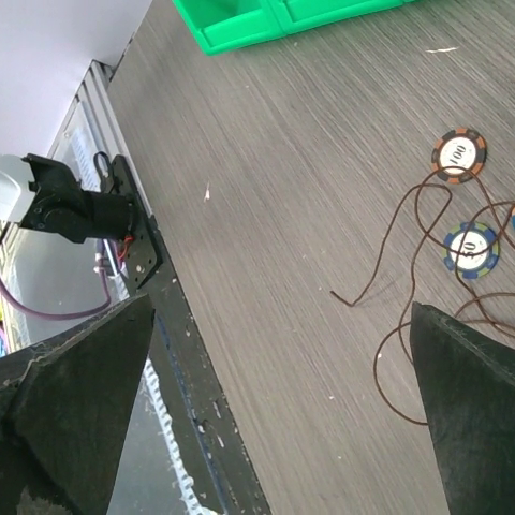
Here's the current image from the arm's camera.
Q1. my fingertips and the green compartment tray near <230, 24>: how far apart, in metres?
A1. 0.397

